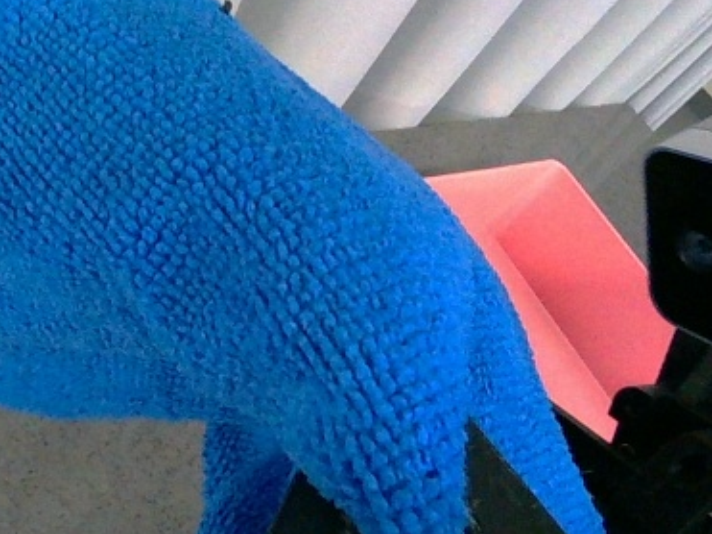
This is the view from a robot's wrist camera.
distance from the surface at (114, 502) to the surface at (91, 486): 16 mm
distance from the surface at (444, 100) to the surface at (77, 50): 736 mm
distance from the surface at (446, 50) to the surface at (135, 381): 649 mm
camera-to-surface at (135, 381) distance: 111 mm
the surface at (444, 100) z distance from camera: 814 mm
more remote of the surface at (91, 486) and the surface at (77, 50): The surface at (91, 486)
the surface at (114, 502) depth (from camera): 425 mm
